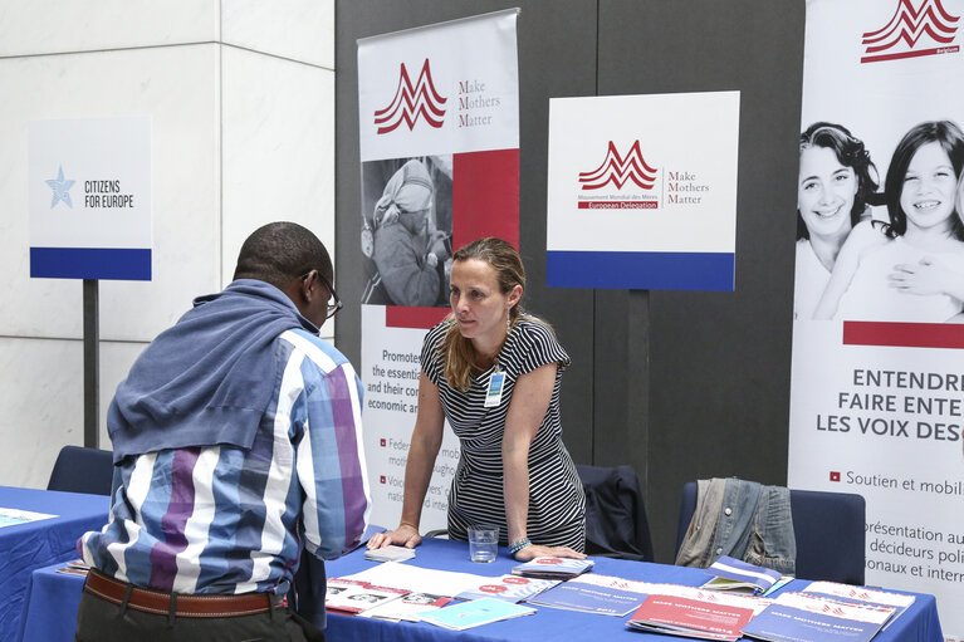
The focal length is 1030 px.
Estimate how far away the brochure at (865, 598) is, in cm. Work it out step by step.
Edge pixels: (802, 590), (908, 608)
Actual size ≈ 24.0 cm
Size in the image = √((908 - 802)² + (608 - 590)²) = 108 px
Depth = focal length × actual size / size in the image = 1030 × 24.0 / 108 = 228.9 cm
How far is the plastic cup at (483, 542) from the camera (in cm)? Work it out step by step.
Edge pixels: (483, 525), (483, 563)
Actual size ≈ 9.3 cm
Size in the image = 563 - 525 = 38 px
Depth = focal length × actual size / size in the image = 1030 × 9.3 / 38 = 252.1 cm
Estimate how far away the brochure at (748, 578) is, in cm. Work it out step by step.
Edge pixels: (708, 568), (782, 578)
Actual size ≈ 17.6 cm
Size in the image = √((782 - 708)² + (578 - 568)²) = 75 px
Depth = focal length × actual size / size in the image = 1030 × 17.6 / 75 = 241.7 cm
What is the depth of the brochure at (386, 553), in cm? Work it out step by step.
Edge pixels: (364, 553), (415, 553)
Actual size ≈ 13.0 cm
Size in the image = 415 - 364 = 51 px
Depth = focal length × actual size / size in the image = 1030 × 13.0 / 51 = 262.5 cm
